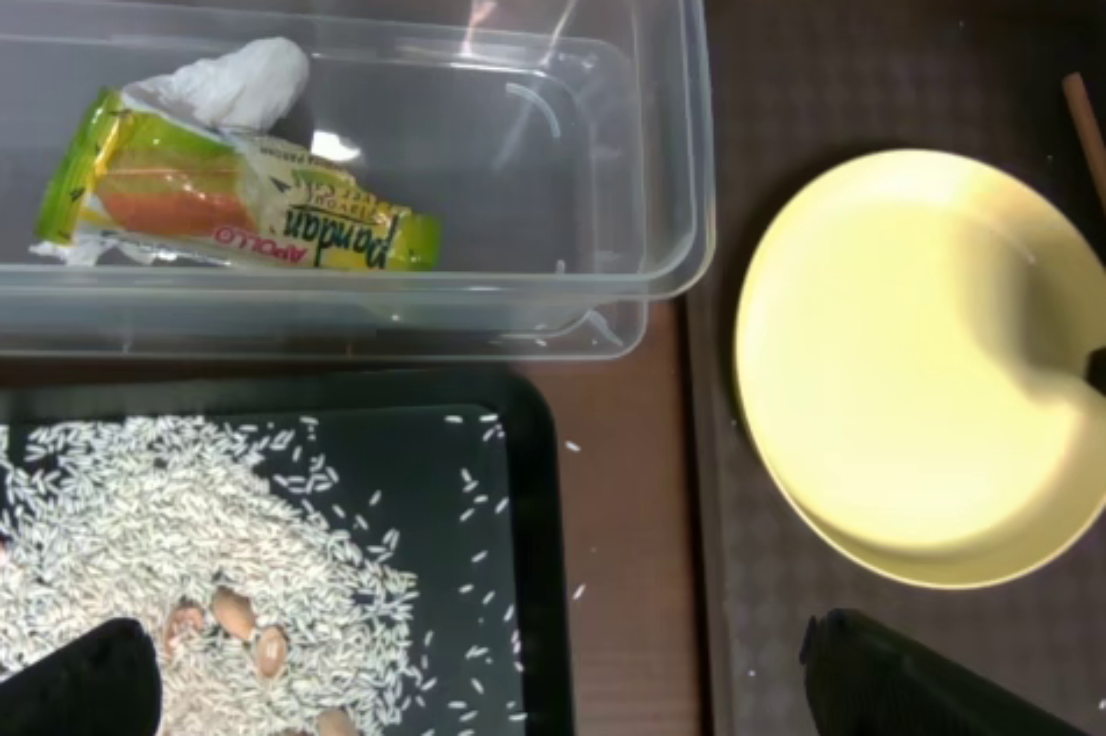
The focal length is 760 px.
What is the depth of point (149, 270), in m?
0.200
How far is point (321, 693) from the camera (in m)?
0.281
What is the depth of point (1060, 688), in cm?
32.6
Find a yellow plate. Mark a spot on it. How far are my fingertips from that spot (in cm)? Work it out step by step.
Where the fingertips would meet: pixel (467, 656), depth ≈ 9.5 cm
Yellow plate: pixel (930, 309), depth ≈ 33.8 cm
Forward = object depth − fingertip depth = 33.8 − 9.5 = 24.3 cm
Right of the fingertips ≈ 20.6 cm
Down from the fingertips ≈ -7.0 cm
Straight-line distance = √(forward² + right² + down²) = √(24.3² + 20.6² + (-7.0)²) = 32.6 cm
